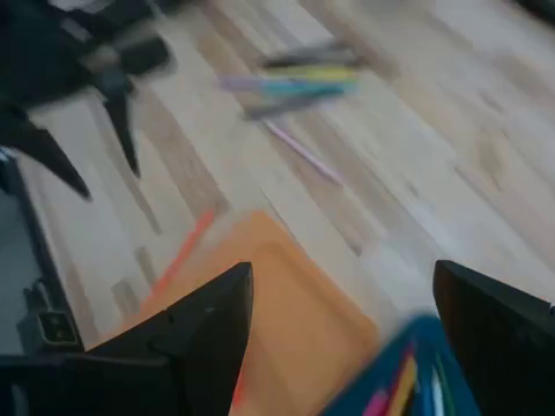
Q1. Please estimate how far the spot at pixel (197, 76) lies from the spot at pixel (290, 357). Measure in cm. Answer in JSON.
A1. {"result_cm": 43}

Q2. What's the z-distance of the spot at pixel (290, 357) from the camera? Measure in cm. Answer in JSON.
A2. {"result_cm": 39}

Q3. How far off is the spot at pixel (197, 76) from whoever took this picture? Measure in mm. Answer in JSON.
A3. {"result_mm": 583}

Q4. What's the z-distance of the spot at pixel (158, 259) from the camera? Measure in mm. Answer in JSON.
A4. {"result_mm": 474}

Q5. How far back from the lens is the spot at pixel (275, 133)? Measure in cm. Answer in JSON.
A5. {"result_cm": 51}

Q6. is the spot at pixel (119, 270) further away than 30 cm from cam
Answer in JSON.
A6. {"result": true}

